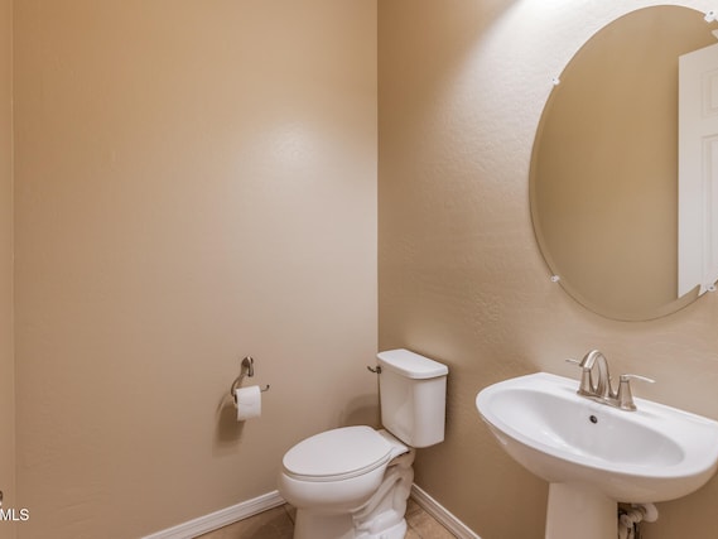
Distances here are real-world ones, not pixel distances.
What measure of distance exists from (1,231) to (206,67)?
40.4 inches

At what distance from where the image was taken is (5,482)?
1140mm

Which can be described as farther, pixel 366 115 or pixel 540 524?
pixel 366 115

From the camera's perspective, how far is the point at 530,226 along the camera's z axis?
4.25 ft

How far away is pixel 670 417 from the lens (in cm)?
94

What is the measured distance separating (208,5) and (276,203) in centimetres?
92

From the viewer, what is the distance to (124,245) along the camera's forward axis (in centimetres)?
140

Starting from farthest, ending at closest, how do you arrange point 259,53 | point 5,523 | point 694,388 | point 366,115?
point 366,115 → point 259,53 → point 5,523 → point 694,388

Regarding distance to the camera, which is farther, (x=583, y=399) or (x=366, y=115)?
(x=366, y=115)

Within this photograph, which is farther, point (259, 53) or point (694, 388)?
point (259, 53)

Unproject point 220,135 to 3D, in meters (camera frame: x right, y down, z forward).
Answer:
(-0.64, -0.61, 1.58)

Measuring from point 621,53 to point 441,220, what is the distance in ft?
2.65

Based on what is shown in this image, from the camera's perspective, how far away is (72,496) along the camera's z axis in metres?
1.33

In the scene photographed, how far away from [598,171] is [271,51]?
152 cm

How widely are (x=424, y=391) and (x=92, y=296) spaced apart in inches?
56.0

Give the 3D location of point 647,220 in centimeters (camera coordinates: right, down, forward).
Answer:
(81, -14, 103)

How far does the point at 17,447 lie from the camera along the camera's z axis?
1234mm

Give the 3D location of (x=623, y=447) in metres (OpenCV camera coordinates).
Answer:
(0.70, 0.47, 0.97)

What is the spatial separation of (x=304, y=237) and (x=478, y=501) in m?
1.42

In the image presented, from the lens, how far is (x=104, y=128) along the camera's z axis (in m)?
1.35

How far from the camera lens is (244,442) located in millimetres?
1674

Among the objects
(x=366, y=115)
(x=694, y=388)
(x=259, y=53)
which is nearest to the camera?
(x=694, y=388)

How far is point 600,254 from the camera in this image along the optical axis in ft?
3.69
